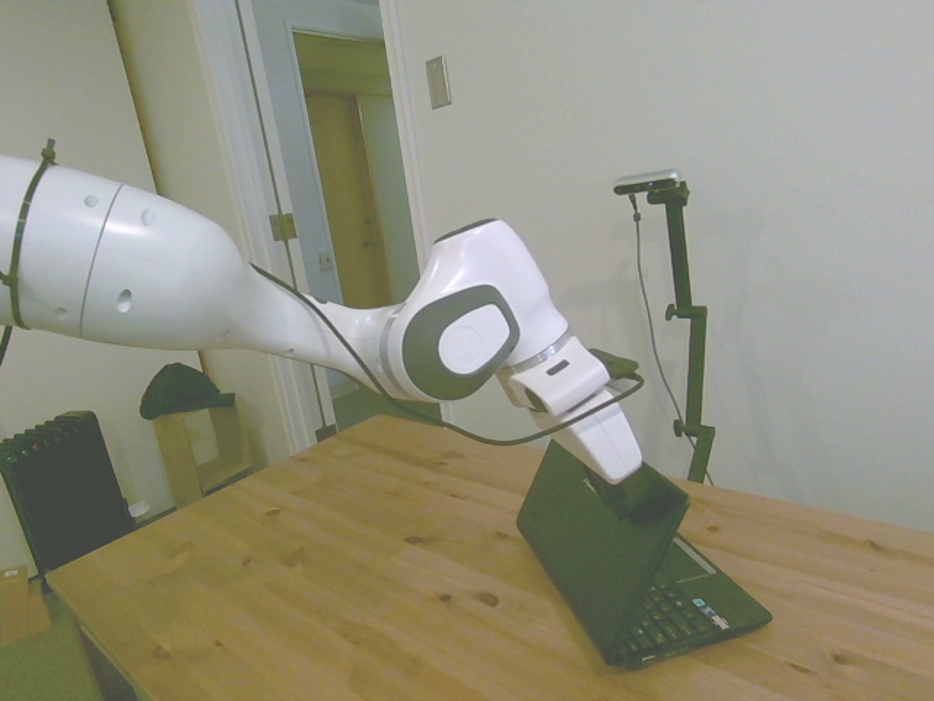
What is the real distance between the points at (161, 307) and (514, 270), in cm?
27.8
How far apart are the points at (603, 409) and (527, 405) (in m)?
0.08
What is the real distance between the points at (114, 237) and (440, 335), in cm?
22.9
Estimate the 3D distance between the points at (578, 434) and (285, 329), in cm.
27.5
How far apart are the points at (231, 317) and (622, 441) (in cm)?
33.1
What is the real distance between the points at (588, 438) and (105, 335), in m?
0.37
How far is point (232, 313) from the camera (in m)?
0.43
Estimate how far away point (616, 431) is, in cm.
48.9
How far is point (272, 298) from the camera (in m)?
0.50
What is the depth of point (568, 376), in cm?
50.0
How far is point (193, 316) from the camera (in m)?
0.39
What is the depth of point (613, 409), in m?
0.49
